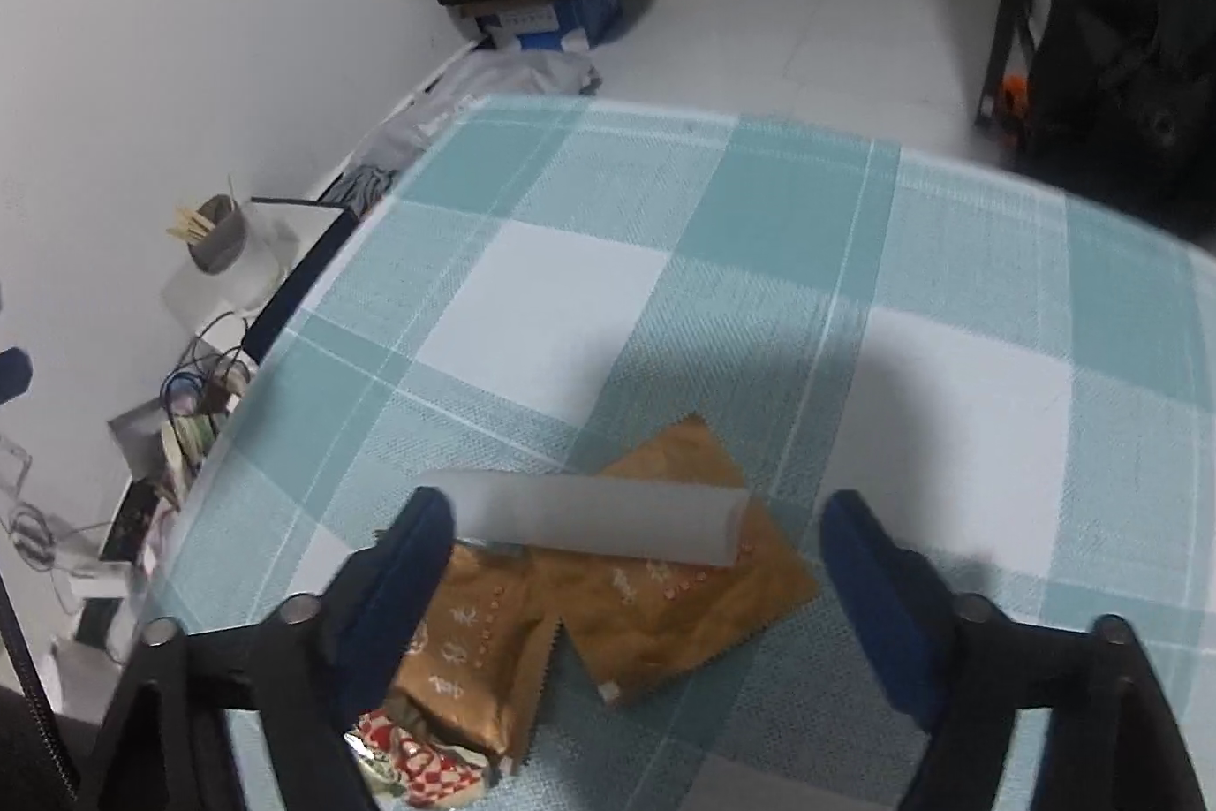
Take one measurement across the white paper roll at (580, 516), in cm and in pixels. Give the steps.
Real size ≈ 2.0 cm
Opposite edges: (578, 553), (584, 475)
Size in the image = √((584 − 578)² + (553 − 475)²) = 78 px
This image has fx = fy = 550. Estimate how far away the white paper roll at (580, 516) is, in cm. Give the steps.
Distance from the camera = focal length × real size ÷ size in the image = 550 × 2.0 ÷ 78 = 14.1 cm
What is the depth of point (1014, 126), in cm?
69.1
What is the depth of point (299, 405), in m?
0.185
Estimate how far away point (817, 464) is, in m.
0.139
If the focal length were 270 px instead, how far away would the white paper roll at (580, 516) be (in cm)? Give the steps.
Distance from the camera = focal length × real size ÷ size in the image = 270 × 2.0 ÷ 78 = 6.9 cm
